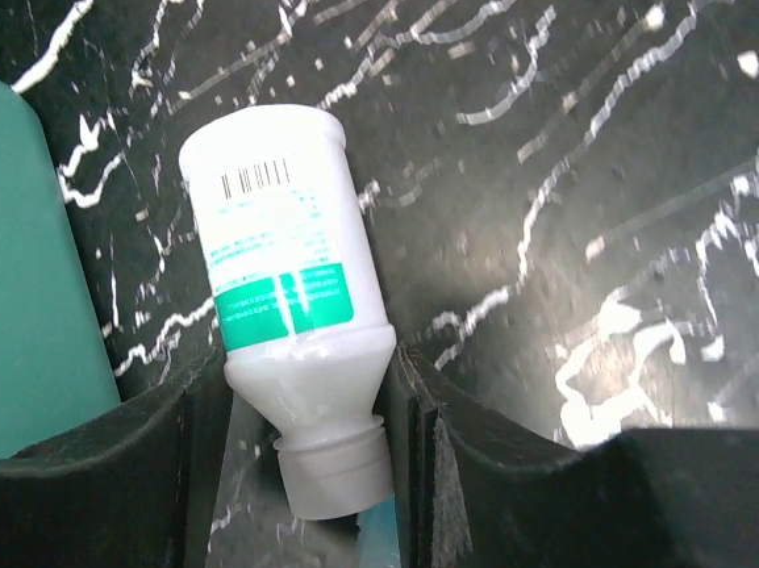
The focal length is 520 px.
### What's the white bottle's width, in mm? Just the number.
40

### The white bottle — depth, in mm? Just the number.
117

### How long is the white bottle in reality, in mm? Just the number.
99

